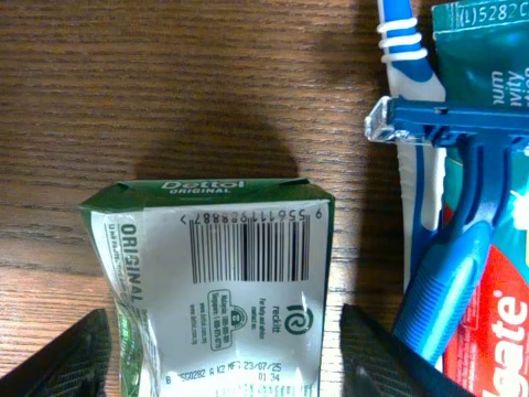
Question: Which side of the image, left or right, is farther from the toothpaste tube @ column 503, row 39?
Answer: left

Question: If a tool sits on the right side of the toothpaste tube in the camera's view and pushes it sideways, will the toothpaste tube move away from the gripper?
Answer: no

